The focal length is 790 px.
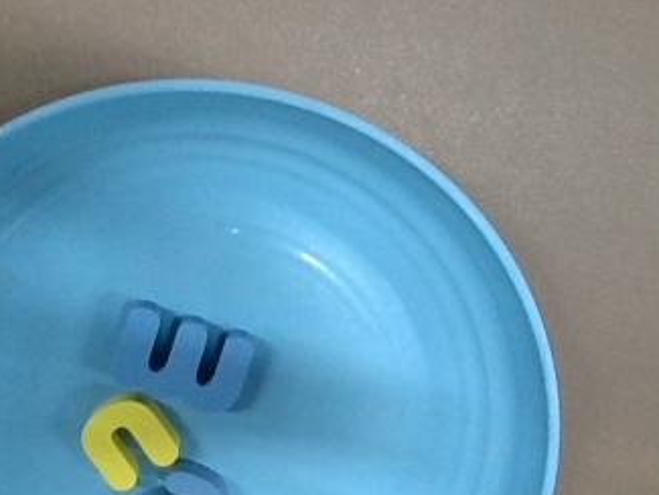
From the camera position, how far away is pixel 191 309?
219 millimetres

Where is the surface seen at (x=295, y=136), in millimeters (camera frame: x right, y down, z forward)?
(-9, -29, 204)

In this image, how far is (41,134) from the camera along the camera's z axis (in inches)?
7.52

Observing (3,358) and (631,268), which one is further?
(631,268)

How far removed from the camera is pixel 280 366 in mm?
225

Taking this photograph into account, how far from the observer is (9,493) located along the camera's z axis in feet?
0.727

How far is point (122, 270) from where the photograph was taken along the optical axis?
0.215 metres

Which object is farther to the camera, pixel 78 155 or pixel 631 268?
pixel 631 268

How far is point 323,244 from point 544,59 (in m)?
0.081

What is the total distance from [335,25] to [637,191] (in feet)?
0.327

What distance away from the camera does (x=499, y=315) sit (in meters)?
0.216

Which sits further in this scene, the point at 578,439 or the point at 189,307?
the point at 578,439

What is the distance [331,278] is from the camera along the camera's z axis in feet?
0.726

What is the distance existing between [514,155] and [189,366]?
10.9 centimetres

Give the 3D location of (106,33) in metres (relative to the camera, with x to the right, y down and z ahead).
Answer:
(-0.060, -0.058, 0.210)

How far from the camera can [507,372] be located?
22.1cm

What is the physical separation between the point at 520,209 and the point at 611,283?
0.118 feet

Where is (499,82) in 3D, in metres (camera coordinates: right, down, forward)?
(0.047, -0.046, 0.222)

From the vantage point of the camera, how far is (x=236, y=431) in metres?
0.226

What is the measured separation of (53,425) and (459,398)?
0.117 m

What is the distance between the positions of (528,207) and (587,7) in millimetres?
58
